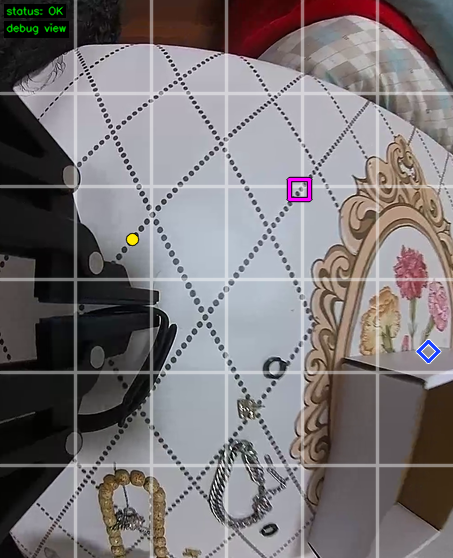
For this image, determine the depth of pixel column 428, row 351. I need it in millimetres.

approximately 171 millimeters

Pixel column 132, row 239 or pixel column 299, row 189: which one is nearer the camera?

pixel column 132, row 239

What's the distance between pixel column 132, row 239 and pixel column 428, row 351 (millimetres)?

approximately 226 millimeters

